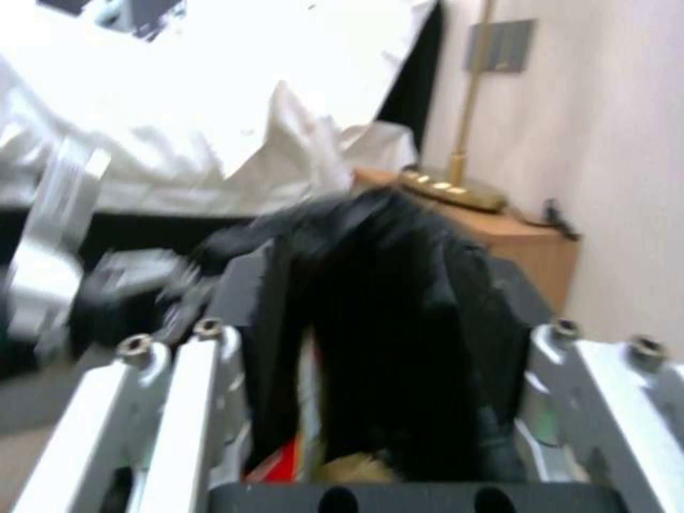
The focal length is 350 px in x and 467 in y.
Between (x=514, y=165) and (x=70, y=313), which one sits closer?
(x=70, y=313)

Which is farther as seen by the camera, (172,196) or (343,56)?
(343,56)

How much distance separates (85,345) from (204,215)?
0.522m

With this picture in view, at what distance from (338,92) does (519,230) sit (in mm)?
501

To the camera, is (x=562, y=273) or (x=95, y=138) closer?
(x=95, y=138)

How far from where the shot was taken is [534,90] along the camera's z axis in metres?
0.797

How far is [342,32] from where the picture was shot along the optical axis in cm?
90.0

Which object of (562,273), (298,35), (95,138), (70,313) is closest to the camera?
(70,313)

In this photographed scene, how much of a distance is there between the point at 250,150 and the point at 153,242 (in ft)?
0.864

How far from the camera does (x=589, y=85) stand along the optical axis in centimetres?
70.2

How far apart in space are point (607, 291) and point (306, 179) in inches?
25.04

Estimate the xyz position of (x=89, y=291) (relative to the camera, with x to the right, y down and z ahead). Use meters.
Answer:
(-0.153, 0.015, 0.208)

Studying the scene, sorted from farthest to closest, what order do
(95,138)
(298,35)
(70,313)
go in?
1. (298,35)
2. (95,138)
3. (70,313)

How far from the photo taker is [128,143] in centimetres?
60.1

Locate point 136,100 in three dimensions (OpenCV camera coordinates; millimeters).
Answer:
(-364, -209, 608)

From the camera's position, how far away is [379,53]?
93.4cm

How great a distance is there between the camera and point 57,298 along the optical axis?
20.0 centimetres

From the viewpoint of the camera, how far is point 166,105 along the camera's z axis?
2.071ft

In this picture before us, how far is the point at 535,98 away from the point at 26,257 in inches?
35.71

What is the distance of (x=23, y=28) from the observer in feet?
1.762

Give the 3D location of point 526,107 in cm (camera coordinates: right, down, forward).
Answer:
(43.0, -26.7, 81.3)

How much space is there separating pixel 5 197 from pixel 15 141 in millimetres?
73

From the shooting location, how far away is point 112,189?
0.614 m
